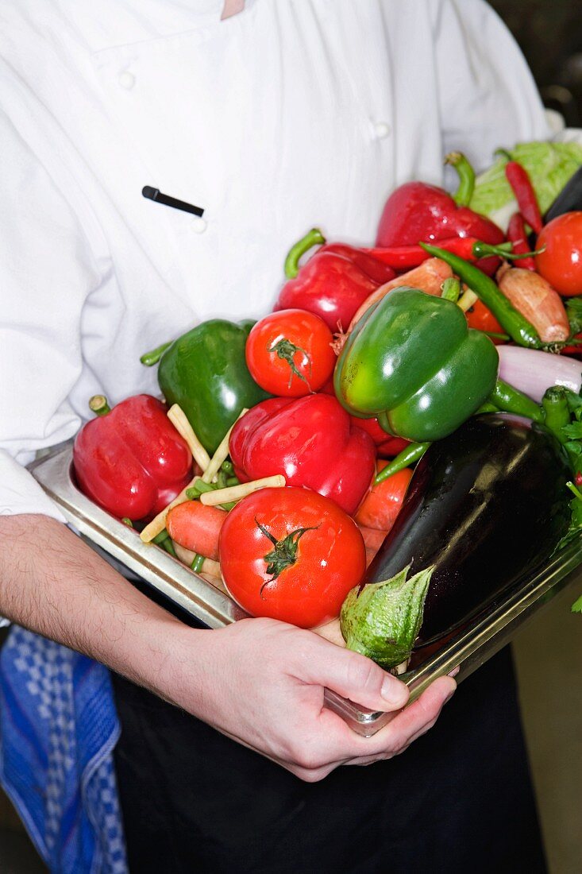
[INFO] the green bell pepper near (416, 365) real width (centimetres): 9
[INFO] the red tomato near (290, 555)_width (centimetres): 9
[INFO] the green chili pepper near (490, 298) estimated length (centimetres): 11
